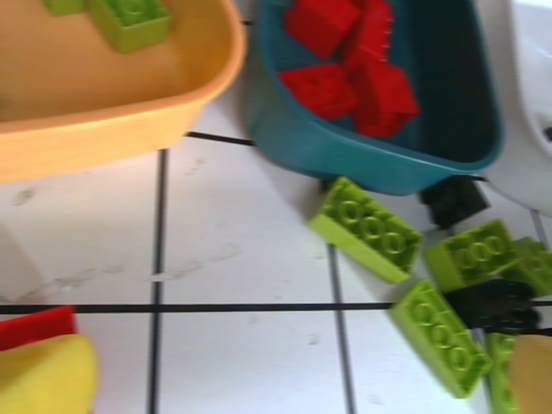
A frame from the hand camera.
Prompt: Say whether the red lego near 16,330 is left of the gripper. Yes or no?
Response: Yes

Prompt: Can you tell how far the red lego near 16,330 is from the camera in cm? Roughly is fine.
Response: 16

